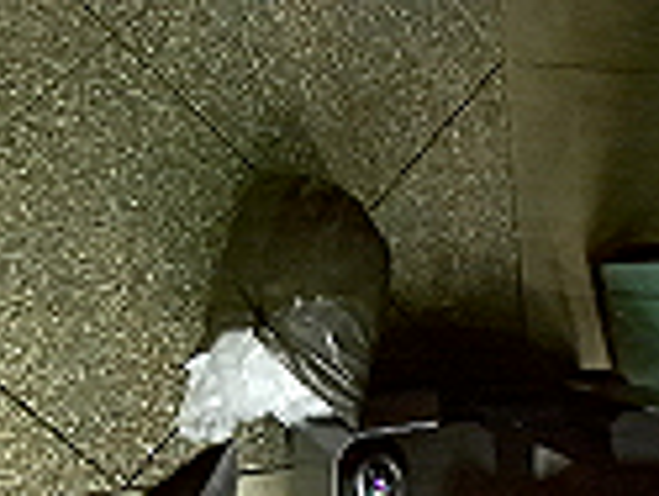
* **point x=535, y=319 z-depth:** 1.036 m.
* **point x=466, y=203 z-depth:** 1.025 m.
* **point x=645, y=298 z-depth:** 0.959 m.
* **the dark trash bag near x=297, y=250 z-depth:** 0.615 m.
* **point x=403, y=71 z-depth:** 1.024 m.
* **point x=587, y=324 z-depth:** 1.071 m.
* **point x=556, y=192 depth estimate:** 1.092 m.
